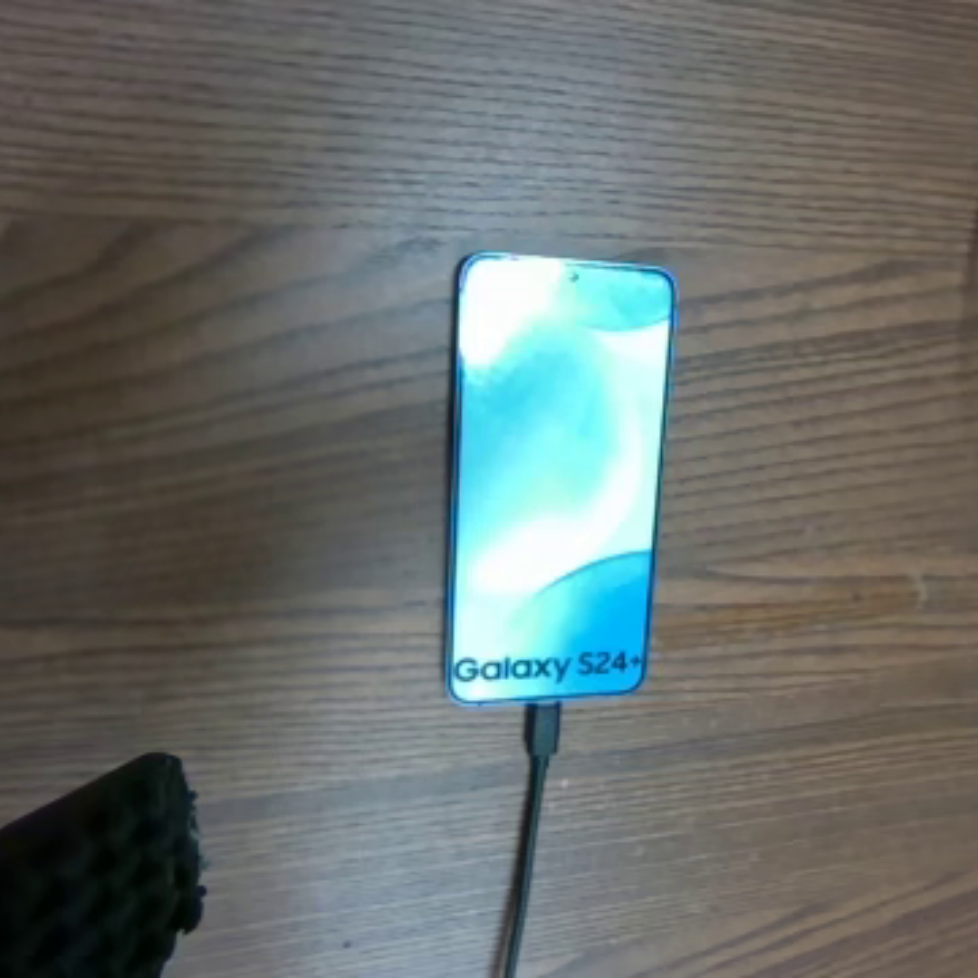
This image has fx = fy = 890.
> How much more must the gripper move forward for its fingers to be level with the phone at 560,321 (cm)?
22.2 centimeters
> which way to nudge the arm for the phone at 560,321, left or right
left
